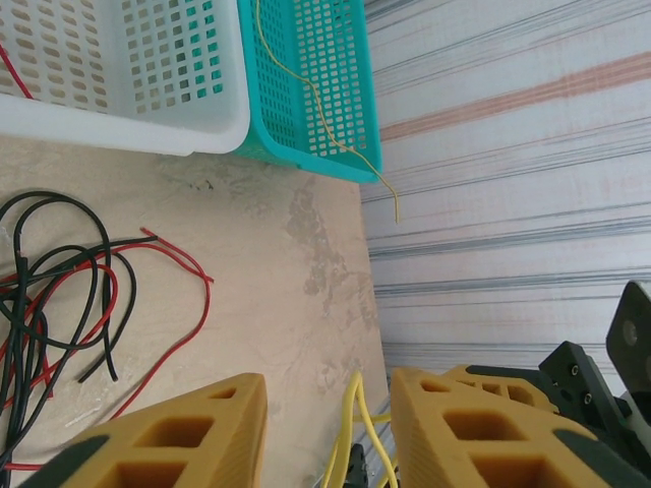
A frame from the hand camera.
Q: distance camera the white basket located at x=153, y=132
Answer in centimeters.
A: 22.0 centimeters, roughly.
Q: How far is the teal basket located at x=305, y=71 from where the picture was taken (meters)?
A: 0.550 meters.
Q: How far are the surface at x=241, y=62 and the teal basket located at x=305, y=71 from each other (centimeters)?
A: Approximately 27.9 centimeters.
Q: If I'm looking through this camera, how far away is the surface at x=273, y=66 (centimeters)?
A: It's about 51.1 centimeters away.
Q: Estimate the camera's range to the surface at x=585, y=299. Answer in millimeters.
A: Depth: 623 millimeters.
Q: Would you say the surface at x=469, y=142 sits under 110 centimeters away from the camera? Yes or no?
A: Yes
